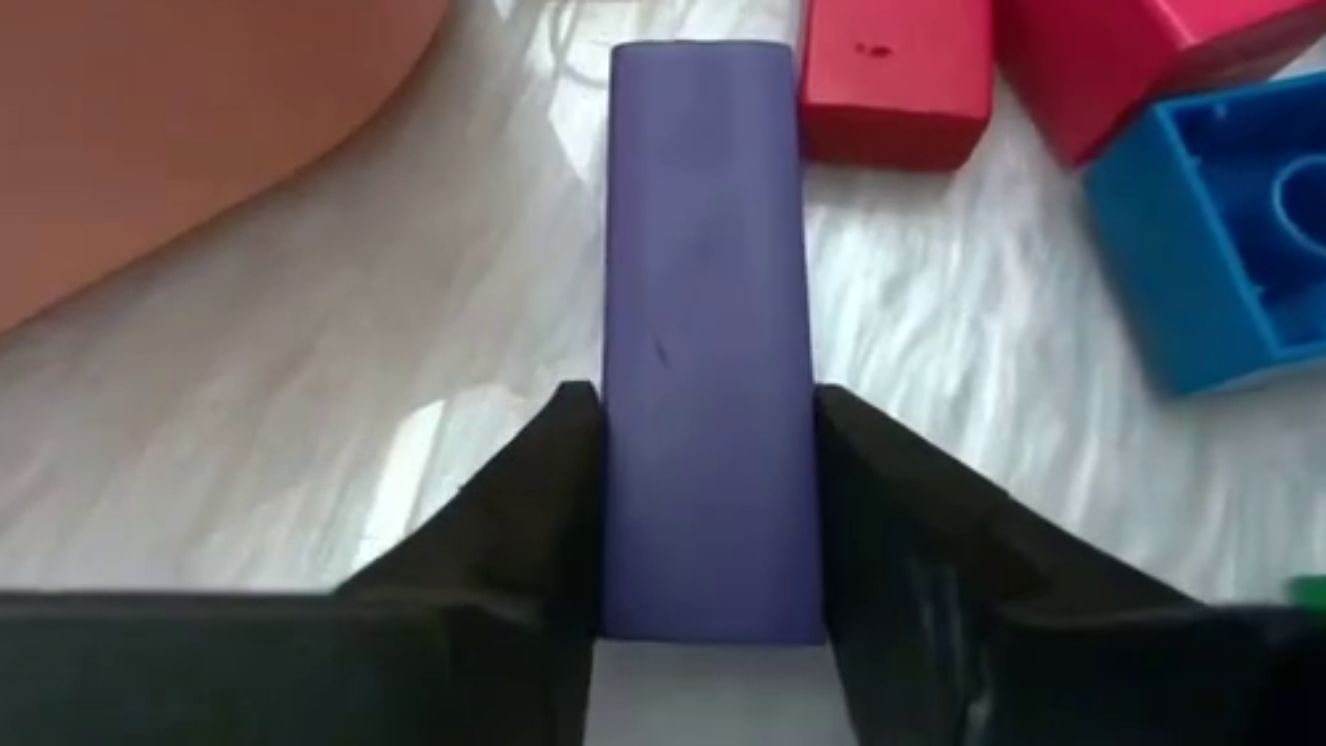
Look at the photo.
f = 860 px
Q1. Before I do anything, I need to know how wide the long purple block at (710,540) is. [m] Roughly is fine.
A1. 0.02 metres

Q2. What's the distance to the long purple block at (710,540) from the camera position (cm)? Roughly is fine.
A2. 9 centimetres

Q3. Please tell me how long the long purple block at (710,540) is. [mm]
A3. 69 millimetres

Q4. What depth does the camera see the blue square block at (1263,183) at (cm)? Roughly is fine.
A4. 10 centimetres

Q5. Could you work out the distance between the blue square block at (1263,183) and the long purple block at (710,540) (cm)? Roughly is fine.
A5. 8 centimetres

